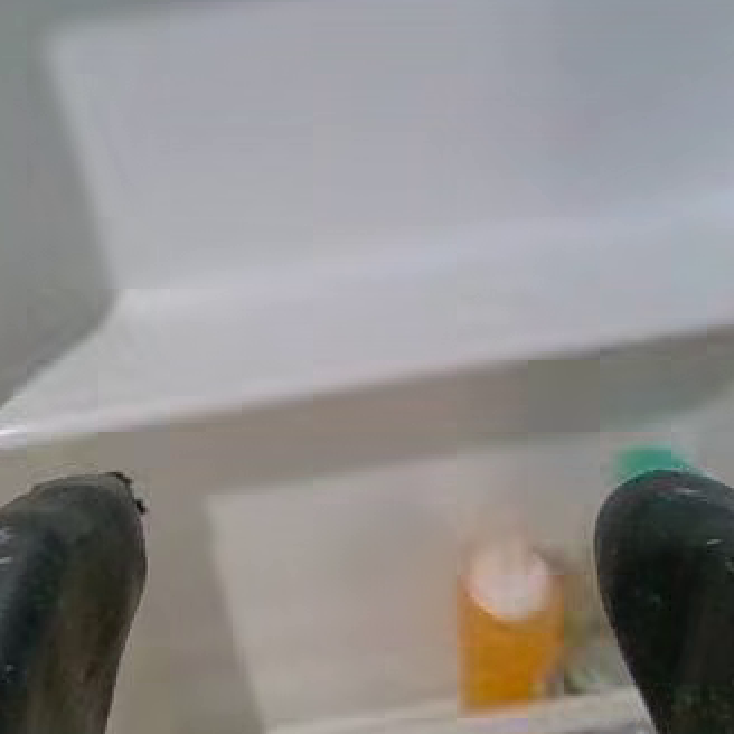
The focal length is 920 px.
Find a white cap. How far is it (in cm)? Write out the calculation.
Location: (509, 580)
Opposite edges: (466, 580), (553, 580)
Apparent span = 553 - 466 = 87 px
Physical span ≈ 4.4 cm
Depth = focal length * physical span / apparent span = 920 * 4.4 / 87 = 46.5 cm
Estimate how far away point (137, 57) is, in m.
0.302
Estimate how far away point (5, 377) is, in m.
0.333
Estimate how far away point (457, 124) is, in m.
0.325
